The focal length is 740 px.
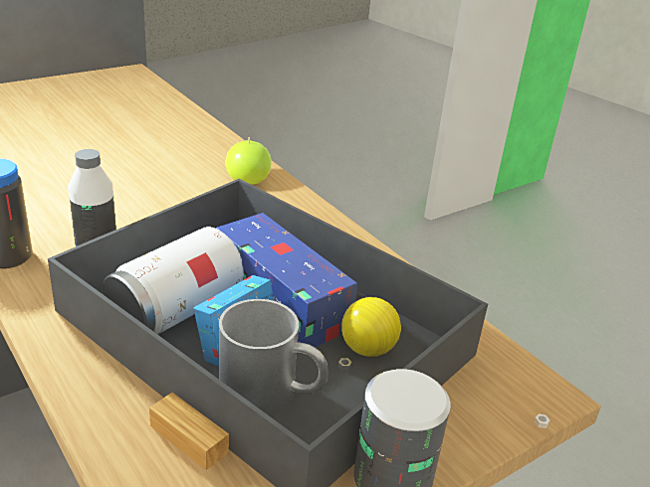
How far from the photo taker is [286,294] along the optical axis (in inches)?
32.76

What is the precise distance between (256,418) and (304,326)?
178 millimetres

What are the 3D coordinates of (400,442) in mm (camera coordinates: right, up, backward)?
(63, -167, -620)

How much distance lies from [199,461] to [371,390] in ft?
0.604

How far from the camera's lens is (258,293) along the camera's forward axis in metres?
0.819

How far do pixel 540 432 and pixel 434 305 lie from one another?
0.609 feet

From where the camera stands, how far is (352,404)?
2.546ft

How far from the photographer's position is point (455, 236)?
104.64 inches

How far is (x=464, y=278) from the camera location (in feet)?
7.972

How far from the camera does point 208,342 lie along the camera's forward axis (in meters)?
0.793

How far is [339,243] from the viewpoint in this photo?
938mm

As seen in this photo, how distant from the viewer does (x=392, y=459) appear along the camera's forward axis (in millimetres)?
633

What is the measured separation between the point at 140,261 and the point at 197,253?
0.214 feet

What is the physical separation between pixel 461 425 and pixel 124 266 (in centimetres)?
40.0

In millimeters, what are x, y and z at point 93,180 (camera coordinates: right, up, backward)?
(-288, 78, -907)

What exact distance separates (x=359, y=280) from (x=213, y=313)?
233mm

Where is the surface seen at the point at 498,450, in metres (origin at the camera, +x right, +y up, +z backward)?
(0.173, -0.207, -0.741)

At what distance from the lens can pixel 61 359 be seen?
2.630 feet
